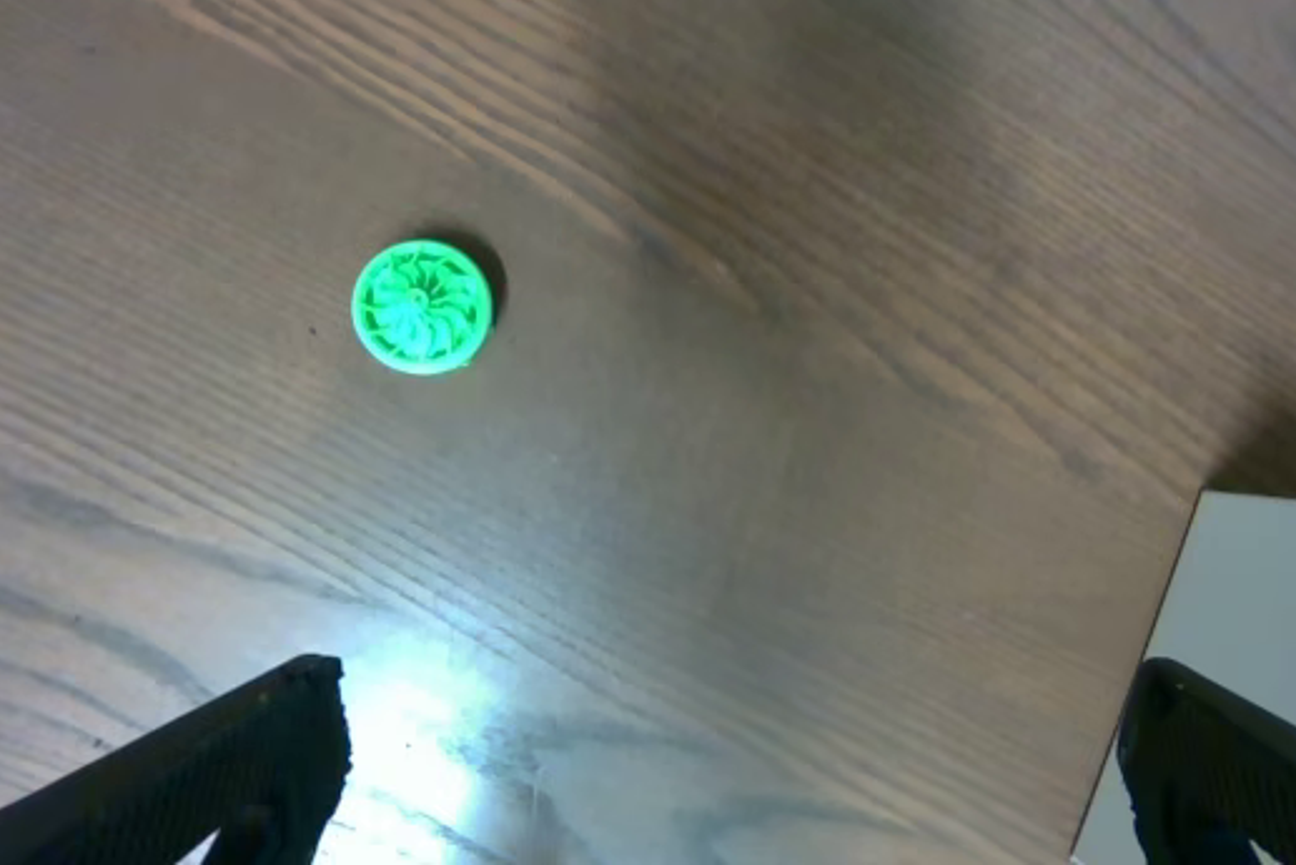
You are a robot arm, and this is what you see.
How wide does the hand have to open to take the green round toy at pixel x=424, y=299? approximately 52 mm
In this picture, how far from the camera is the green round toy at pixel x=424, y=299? approximately 314 mm
